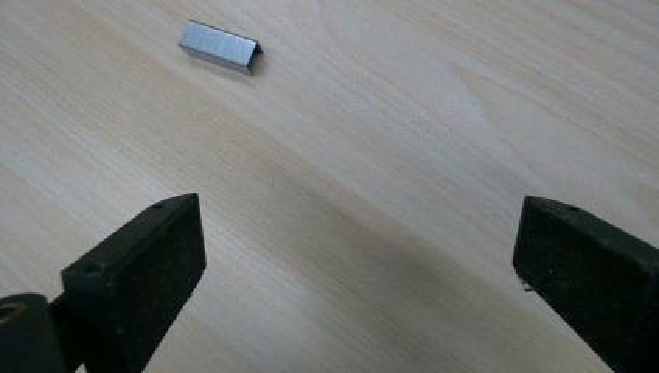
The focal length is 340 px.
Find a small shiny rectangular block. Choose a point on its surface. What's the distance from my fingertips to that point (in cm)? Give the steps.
Where the fingertips would meet: pixel (355, 212), depth ≈ 11.2 cm
Small shiny rectangular block: pixel (209, 42), depth ≈ 14.4 cm
Forward = object depth - fingertip depth = 14.4 - 11.2 = 3.2 cm
Right of the fingertips ≈ -6.0 cm
Down from the fingertips ≈ -7.0 cm
Distance = √(forward² + right² + down²) = √(3.2² + (-6.0)² + (-7.0)²) = 9.8 cm
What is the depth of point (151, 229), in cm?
7.2
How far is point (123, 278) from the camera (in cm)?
6.1
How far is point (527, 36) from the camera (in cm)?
14.2
